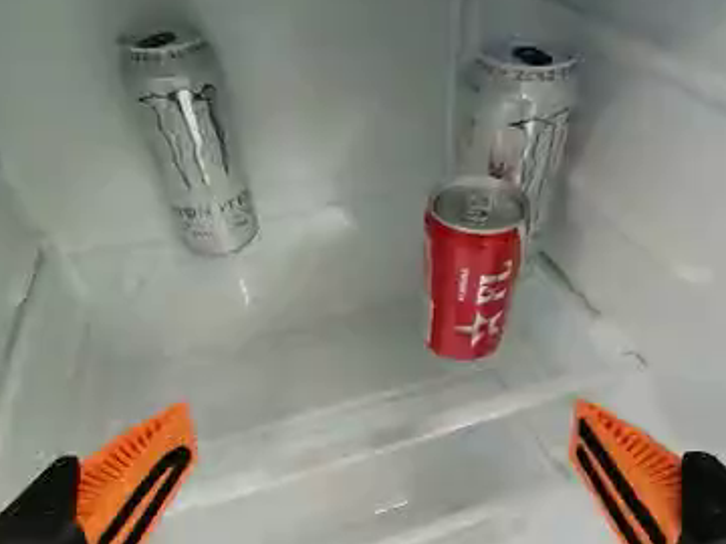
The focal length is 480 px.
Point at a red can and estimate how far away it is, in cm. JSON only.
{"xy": [476, 214], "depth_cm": 24.8}
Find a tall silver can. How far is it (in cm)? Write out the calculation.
Pixel: (168, 67)
Edges: (151, 153), (227, 133)
Size in the image = sqrt((227 - 151)**2 + (153 - 133)**2) = 79 px
Real size ~ 5.2 cm
Depth = focal length * real size / size in the image = 480 * 5.2 / 79 = 31.6 cm
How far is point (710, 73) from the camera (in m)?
0.215
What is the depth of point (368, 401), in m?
0.484
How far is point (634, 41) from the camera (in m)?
0.248
